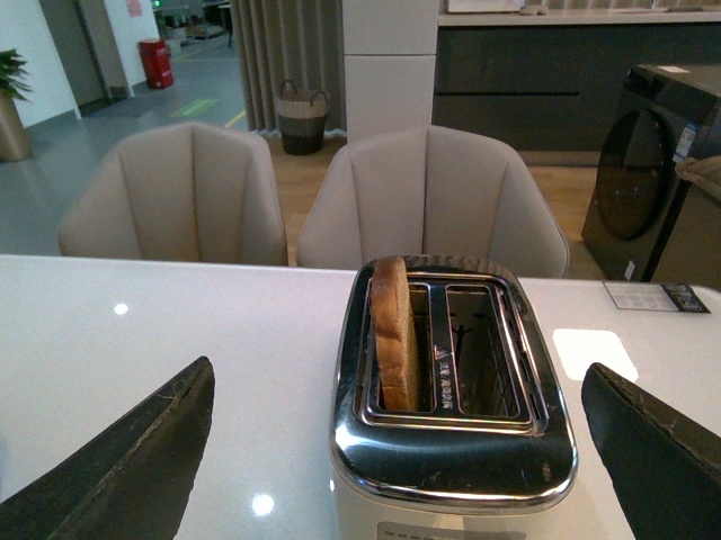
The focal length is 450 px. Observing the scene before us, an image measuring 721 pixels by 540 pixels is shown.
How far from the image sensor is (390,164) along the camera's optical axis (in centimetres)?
86.9

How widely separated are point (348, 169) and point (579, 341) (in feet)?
1.65

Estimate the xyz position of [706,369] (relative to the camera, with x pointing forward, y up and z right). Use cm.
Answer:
(57.7, -12.3, 45.0)

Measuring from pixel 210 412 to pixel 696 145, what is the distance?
1891 mm

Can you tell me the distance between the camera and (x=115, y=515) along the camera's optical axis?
0.07 meters

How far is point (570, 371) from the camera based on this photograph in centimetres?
57.3

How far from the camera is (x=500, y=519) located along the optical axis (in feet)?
0.80

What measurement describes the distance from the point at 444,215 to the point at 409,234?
0.257 feet

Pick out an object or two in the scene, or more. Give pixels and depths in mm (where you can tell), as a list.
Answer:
- toaster (451, 394): 297 mm
- bread (391, 331): 303 mm
- washing machine (665, 169)

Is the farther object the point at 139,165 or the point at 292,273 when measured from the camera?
the point at 139,165

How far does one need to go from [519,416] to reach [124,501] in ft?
0.86

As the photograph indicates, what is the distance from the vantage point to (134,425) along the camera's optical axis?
2.96 inches

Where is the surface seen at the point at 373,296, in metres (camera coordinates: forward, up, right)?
(0.316, -0.015, 0.009)

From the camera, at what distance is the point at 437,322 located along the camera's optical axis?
0.36 metres

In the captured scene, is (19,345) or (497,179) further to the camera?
(497,179)

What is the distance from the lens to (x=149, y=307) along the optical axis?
0.70m

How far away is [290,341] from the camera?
629 millimetres

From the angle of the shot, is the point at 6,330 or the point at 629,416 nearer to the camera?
the point at 629,416
